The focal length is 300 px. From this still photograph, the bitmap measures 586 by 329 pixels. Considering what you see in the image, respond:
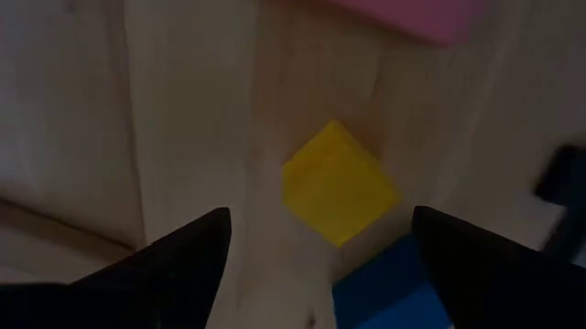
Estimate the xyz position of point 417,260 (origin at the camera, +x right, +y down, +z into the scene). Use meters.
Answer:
(0.058, 0.044, 0.138)

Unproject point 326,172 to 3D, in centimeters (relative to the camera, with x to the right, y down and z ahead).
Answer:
(1.1, 0.2, 10.1)

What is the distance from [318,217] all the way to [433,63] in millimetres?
76

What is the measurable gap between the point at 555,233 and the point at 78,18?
238mm

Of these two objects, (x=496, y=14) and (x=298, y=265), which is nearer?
(x=496, y=14)

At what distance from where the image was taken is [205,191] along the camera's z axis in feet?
0.462

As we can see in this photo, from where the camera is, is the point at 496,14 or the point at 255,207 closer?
the point at 496,14

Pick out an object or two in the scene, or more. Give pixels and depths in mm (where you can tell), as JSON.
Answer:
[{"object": "blue block", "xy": [394, 292]}, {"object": "yellow cube", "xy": [339, 183], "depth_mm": 102}, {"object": "pink block", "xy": [413, 14]}]

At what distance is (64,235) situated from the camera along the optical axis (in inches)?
5.93

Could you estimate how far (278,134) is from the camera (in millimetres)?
129

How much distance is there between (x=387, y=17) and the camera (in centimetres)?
10.9

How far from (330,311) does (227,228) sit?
11.3cm

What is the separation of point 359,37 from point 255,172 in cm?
7.2

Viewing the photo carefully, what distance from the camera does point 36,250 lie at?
0.155 m

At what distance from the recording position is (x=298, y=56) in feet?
0.377

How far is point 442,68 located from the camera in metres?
0.118

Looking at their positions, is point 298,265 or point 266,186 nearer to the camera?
point 266,186

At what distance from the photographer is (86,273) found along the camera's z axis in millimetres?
163
